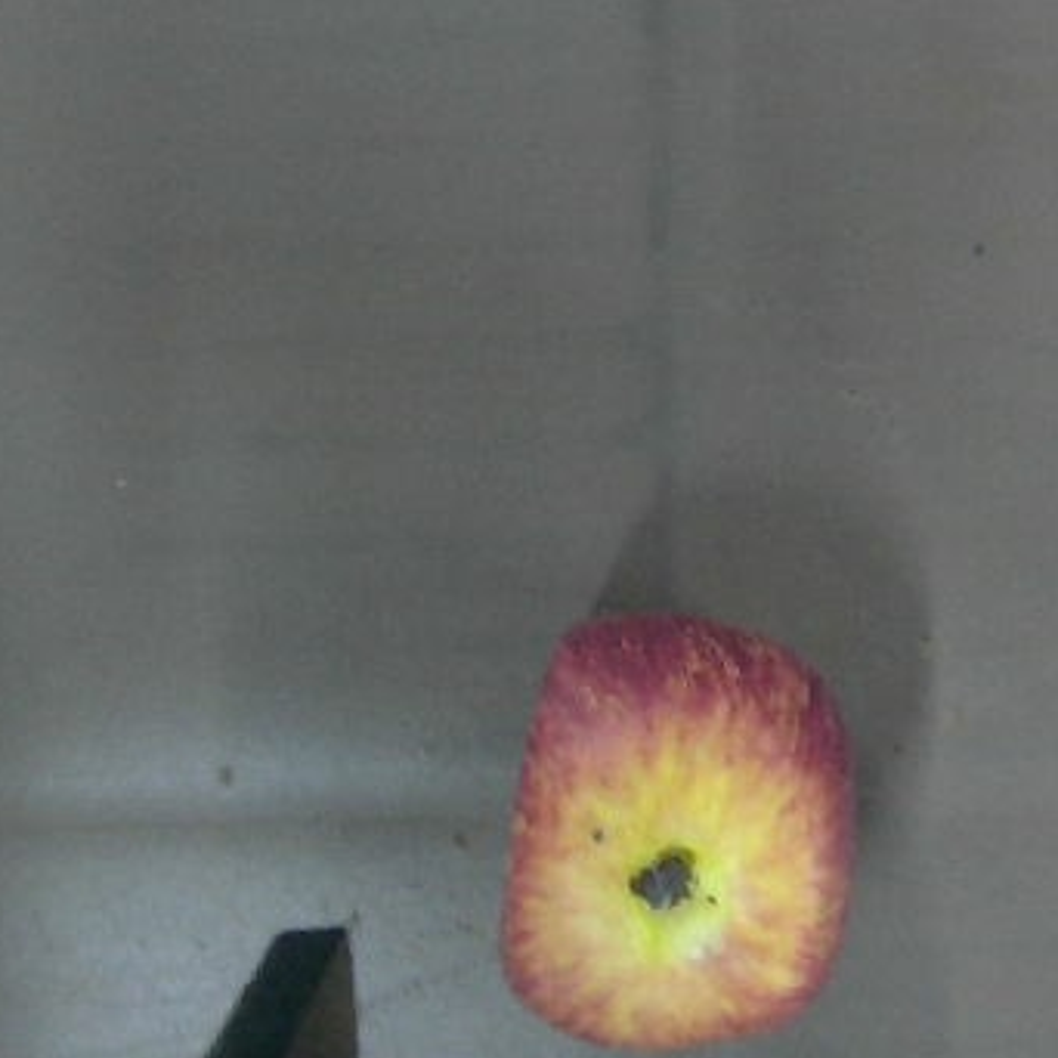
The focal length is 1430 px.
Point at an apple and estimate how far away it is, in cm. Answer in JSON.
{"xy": [682, 812], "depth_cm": 21.5}
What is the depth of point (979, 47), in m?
0.277
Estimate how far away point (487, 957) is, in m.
0.277
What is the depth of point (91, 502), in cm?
27.9
